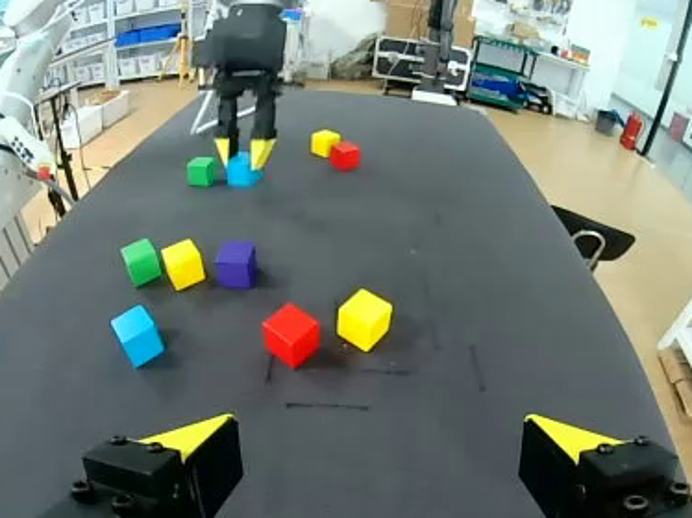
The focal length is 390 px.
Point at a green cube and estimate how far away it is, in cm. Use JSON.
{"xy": [143, 259], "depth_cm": 30.4}
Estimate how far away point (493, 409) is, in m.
0.278
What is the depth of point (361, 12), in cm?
349.8
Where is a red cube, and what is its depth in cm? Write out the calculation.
Pixel: (291, 330)
Edge pixels: (271, 314), (312, 355)
Size in the image = √((312 − 271)² + (355 − 314)²) = 58 px
Real size ≈ 4.3 cm
Depth = focal length × real size / size in the image = 390 × 4.3 / 58 = 28.9 cm
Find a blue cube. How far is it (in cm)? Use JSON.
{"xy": [134, 326], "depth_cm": 24.4}
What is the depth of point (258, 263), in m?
0.363
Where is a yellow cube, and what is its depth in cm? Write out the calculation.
Pixel: (365, 317)
Edge pixels: (349, 342), (377, 296)
Size in the image = √((377 − 349)² + (342 − 296)²) = 54 px
Real size ≈ 4.2 cm
Depth = focal length × real size / size in the image = 390 × 4.2 / 54 = 30.3 cm
